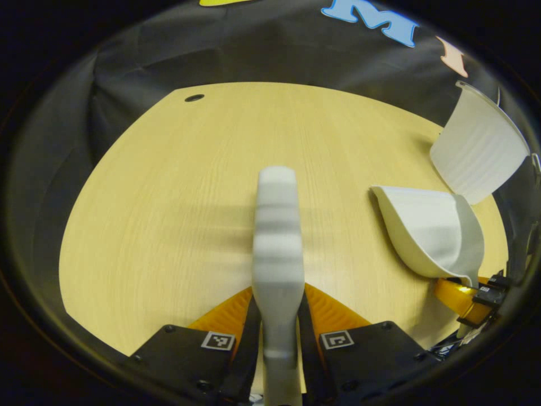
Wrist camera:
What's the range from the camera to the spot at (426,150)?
About 335 millimeters.
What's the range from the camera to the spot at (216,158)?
About 268 millimeters.
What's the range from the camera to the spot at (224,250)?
About 189 millimeters.
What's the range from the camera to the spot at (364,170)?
About 266 millimeters.
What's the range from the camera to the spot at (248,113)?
About 353 millimeters.
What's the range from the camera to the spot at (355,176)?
About 257 millimeters.
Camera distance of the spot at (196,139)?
About 298 millimeters.
